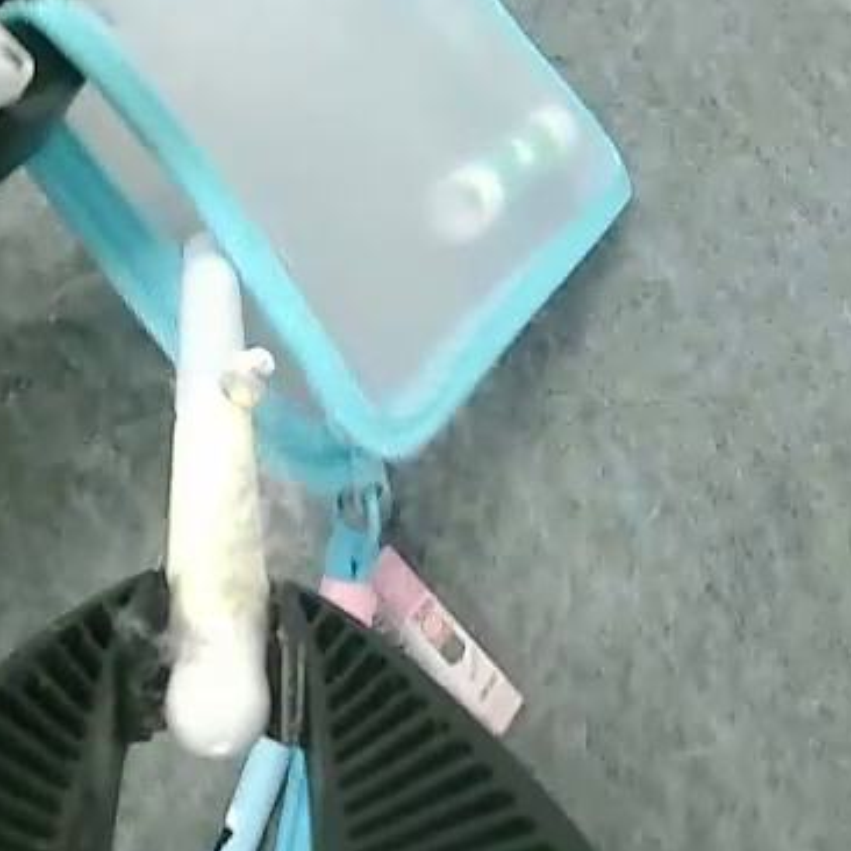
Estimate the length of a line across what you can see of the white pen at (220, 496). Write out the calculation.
Real span ≈ 1.3 cm
Opposite edges: (171, 495), (260, 497)
Apparent span = sqrt((260 - 171)^2 + (497 - 495)^2) = 89 px
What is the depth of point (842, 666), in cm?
34.0
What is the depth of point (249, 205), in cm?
24.0
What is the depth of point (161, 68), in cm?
24.2
